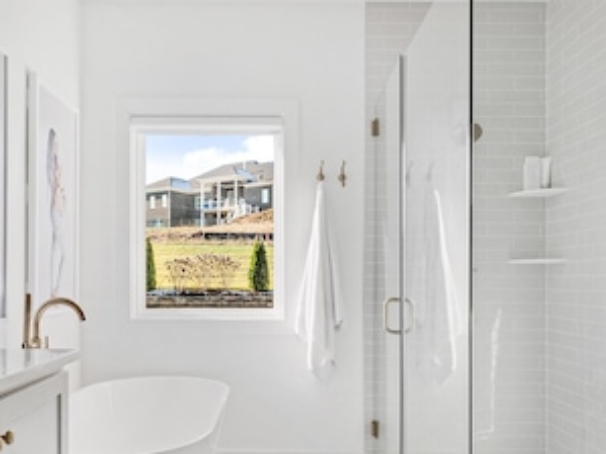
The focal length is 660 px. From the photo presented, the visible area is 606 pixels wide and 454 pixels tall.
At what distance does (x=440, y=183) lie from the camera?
2368 mm

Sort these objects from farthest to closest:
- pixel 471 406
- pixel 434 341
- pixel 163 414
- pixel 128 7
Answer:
1. pixel 128 7
2. pixel 163 414
3. pixel 434 341
4. pixel 471 406

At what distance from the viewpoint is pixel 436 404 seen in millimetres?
2365

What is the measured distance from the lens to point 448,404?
2197mm

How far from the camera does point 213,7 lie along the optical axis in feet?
12.2

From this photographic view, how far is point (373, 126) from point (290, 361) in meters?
1.36

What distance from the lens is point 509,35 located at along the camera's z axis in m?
2.04

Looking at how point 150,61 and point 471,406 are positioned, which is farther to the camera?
point 150,61

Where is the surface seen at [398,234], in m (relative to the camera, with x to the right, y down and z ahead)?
(0.44, 0.04, 3.14)

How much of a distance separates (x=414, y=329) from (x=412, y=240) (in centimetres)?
38

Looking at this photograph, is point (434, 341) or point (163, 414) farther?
point (163, 414)

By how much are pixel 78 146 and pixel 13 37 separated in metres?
0.93

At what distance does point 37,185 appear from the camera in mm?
2870

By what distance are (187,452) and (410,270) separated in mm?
1280

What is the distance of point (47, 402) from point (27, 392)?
0.14 meters

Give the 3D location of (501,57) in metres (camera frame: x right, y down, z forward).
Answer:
(0.58, -0.49, 2.03)

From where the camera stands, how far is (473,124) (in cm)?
202

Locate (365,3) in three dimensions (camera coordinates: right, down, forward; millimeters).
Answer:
(336, -1198, 3762)

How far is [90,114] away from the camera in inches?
144

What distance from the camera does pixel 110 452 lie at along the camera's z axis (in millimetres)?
2960

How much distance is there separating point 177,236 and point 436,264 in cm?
179

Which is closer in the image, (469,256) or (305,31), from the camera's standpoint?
(469,256)

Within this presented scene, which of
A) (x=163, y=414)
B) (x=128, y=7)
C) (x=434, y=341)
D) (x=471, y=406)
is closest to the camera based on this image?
(x=471, y=406)
